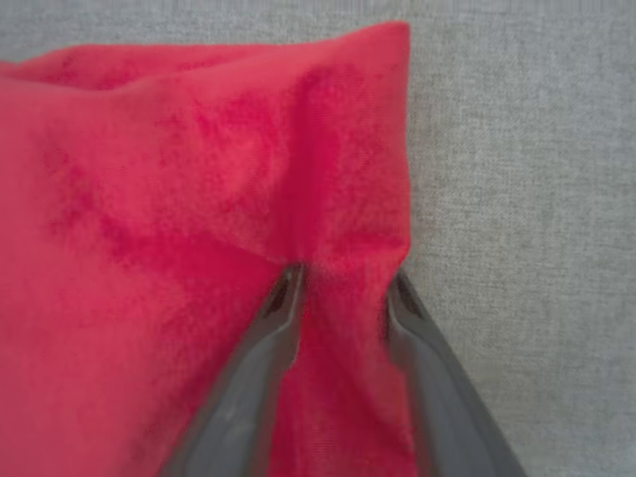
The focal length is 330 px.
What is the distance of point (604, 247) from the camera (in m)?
0.087

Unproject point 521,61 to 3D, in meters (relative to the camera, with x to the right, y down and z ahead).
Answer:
(0.061, -0.053, 0.091)

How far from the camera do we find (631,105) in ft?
0.280

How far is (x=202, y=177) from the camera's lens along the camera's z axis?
10.0 cm

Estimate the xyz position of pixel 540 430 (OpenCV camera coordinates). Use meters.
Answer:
(0.068, 0.059, 0.092)

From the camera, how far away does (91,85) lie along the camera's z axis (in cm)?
11.2

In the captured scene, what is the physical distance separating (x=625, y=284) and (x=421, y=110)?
0.080m

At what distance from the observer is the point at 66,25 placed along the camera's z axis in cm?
11.6

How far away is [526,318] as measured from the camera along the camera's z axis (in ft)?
0.297

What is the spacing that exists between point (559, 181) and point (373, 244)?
0.191 ft

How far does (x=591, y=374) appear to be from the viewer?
88 millimetres

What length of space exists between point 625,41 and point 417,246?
0.296 ft

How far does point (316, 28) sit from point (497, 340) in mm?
110

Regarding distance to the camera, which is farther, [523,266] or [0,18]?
[0,18]

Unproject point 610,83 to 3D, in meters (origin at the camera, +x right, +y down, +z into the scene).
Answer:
(0.088, -0.047, 0.087)

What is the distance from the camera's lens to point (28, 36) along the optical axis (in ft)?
0.387

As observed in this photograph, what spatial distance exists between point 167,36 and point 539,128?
0.394 ft

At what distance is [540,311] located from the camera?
0.295 feet

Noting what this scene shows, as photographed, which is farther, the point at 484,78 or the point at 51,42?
the point at 51,42

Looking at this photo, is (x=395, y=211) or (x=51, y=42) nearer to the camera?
(x=395, y=211)
